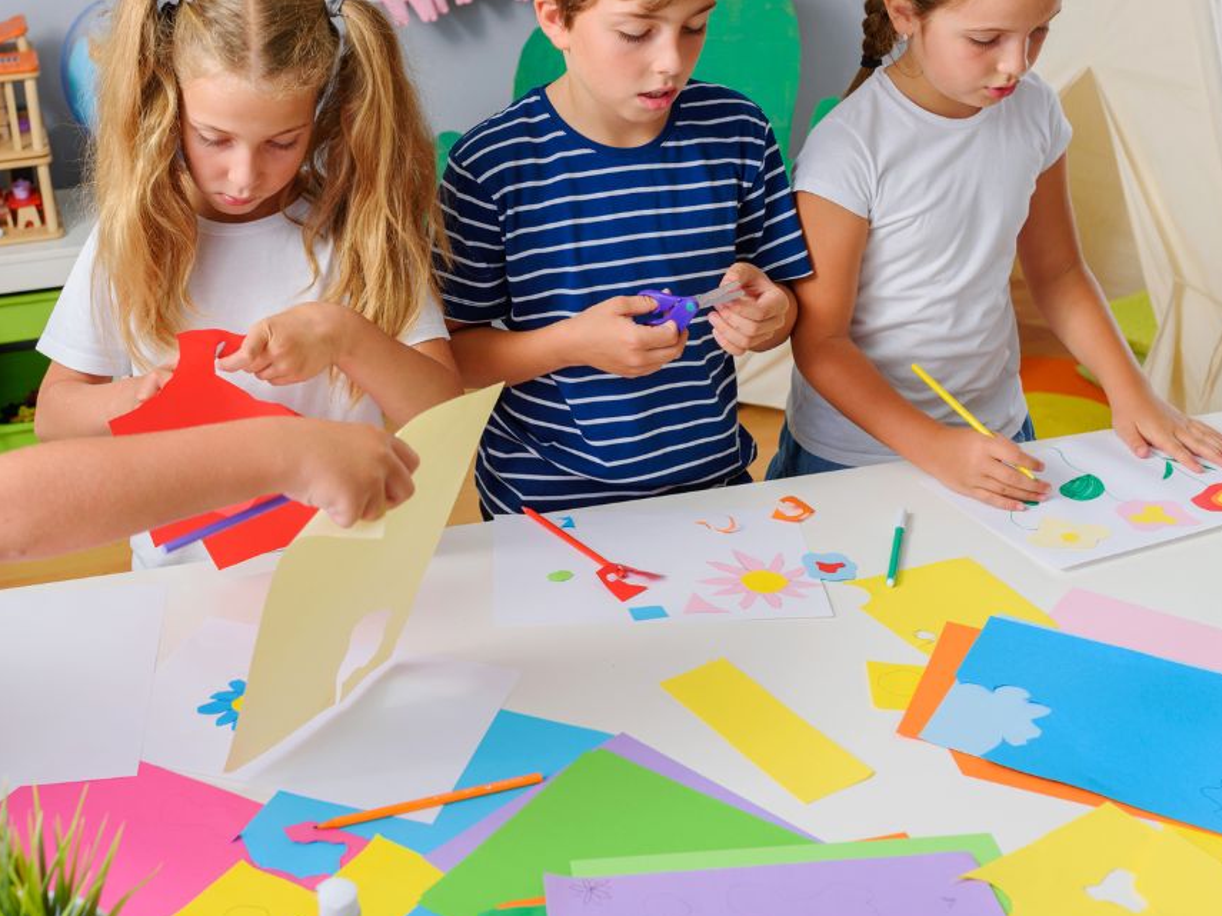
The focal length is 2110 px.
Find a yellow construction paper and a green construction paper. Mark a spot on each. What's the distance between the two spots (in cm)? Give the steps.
Yellow construction paper: pixel (352, 586), depth ≈ 133.3 cm
Green construction paper: pixel (791, 855), depth ≈ 126.0 cm
Difference across the image ≈ 30.7 cm
Depth difference = 133.3 − 126.0 = 7.3 cm
Straight-line distance = √(difference across the image² + depth difference²) = √(30.7² + 7.3²) = 31.6 cm
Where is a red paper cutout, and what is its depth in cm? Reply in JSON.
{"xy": [213, 409], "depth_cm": 152.9}
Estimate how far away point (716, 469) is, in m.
1.87
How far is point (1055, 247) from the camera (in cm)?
199.1
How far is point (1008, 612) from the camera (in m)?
1.50
